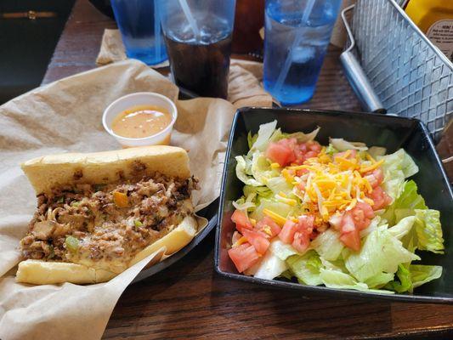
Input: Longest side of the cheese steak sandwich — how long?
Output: 15.2 centimeters
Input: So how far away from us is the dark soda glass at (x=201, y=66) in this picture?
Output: 55.4 centimeters
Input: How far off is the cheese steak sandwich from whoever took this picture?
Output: 46.7 centimeters
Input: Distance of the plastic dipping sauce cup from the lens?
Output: 55.7 centimeters
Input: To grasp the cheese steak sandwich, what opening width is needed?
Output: 10.2 centimeters
